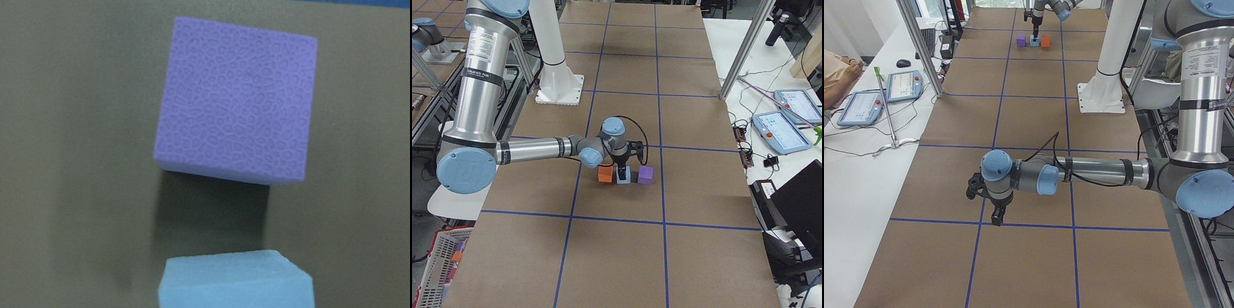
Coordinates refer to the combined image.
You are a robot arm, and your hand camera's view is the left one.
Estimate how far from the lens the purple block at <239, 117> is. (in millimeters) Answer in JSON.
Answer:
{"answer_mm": 139}
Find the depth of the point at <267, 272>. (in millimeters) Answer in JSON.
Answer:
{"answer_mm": 139}
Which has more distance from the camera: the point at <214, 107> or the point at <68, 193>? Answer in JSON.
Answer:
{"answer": "point at <68, 193>"}
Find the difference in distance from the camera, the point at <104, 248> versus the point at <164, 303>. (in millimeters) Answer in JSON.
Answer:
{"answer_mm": 64}
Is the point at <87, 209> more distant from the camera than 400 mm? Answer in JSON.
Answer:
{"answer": false}
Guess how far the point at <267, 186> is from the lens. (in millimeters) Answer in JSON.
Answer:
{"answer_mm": 197}
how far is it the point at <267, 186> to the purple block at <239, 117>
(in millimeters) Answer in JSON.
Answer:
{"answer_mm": 71}
